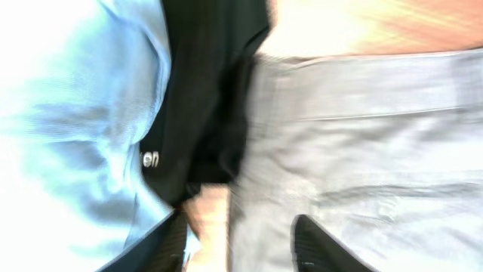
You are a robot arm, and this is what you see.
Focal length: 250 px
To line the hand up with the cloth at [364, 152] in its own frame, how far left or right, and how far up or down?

You'd move 9.9 cm right and 2.5 cm down.

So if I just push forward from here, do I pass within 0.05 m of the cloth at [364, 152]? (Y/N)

N

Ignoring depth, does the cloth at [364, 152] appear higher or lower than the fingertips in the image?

The cloth at [364, 152] is higher in the image.

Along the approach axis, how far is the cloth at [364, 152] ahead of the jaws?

10.0 cm in the pointing direction.

